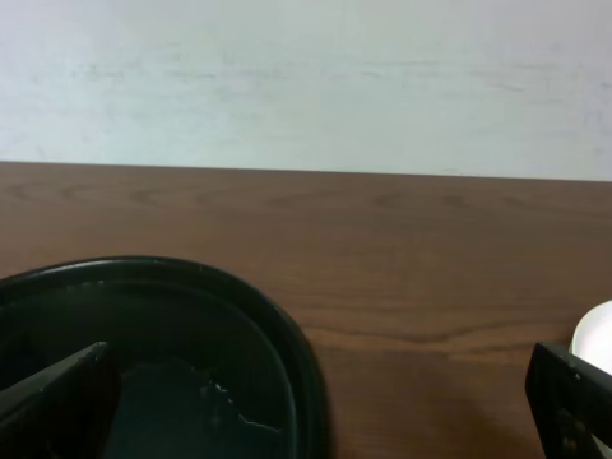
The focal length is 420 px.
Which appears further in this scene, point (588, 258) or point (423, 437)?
point (588, 258)

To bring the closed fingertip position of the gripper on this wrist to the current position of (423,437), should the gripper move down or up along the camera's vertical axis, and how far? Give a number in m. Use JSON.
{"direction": "down", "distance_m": 0.097}

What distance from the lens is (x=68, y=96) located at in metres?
0.617

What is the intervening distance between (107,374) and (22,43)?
0.678 m

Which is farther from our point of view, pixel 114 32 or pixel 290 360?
pixel 114 32

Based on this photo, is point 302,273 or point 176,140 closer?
point 302,273

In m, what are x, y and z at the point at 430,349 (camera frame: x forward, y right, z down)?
(0.320, 0.097, 0.094)

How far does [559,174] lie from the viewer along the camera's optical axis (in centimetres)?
57.1

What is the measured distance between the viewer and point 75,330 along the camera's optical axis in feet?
1.137

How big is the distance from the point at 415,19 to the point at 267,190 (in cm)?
28.7

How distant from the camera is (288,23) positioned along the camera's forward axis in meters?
0.523

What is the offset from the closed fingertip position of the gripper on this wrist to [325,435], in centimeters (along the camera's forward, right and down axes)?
(16.3, 1.0, 9.4)

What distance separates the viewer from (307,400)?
0.894 feet

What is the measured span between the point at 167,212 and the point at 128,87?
0.210 metres

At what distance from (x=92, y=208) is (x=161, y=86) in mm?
195

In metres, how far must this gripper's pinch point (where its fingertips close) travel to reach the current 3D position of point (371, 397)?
0.212

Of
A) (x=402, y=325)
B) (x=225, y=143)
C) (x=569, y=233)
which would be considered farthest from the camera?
(x=225, y=143)

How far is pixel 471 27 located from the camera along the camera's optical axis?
0.499 metres

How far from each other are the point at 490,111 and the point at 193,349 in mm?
472

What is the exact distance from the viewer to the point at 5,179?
634 mm

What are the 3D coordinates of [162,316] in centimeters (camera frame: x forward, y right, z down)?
(35.9, -12.3, 7.5)

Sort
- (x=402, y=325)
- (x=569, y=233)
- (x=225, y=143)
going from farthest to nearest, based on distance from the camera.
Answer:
(x=225, y=143), (x=569, y=233), (x=402, y=325)

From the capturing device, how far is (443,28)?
0.504 m

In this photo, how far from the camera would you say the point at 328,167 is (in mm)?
611

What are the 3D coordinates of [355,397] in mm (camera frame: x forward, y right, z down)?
(286, 34, 116)

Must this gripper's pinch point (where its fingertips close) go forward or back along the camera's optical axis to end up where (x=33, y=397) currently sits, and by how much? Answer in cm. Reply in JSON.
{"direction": "back", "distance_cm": 2.1}

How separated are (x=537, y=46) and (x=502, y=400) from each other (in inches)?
17.17
